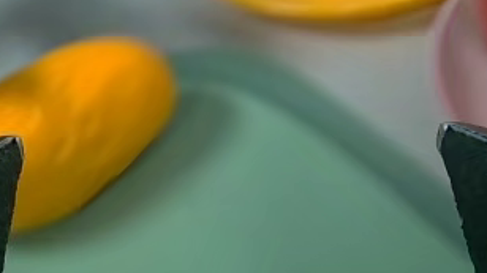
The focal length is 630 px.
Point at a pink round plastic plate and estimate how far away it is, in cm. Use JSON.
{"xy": [478, 92], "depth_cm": 23.4}
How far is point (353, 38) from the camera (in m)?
0.28
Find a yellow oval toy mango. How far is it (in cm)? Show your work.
Location: (84, 108)
Edges: (11, 75), (114, 177)
Size in the image = √((114 - 11)² + (177 - 75)²) = 145 px
Physical size ≈ 5.6 cm
Depth = focal length · physical size / size in the image = 630 · 5.6 / 145 = 24.3 cm
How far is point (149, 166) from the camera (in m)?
0.25
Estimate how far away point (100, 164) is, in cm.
23.7
